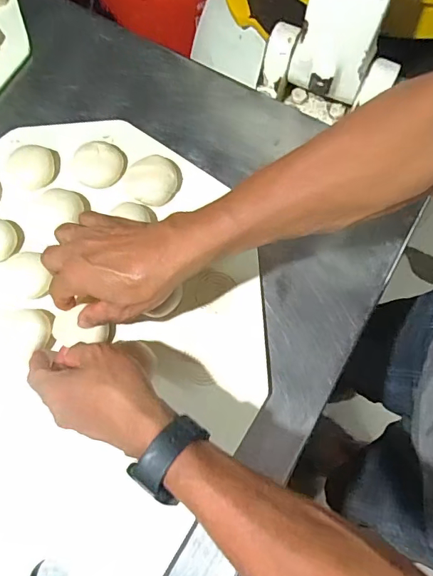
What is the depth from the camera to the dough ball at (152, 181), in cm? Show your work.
Edge pixels: (122, 181), (181, 181)
Real size across the line of sight ~ 6.3 cm
Size in pixels = 181 - 122 = 59 px
Focal length ~ 450 px
Distance from the camera = focal length * real size / size in pixels = 450 * 6.3 / 59 = 48.1 cm
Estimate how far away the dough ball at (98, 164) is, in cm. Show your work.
Edge pixels: (71, 164), (126, 164)
Real size across the line of sight ~ 6.0 cm
Size in pixels = 126 - 71 = 55 px
Distance from the camera = focal length * real size / size in pixels = 450 * 6.0 / 55 = 49.1 cm
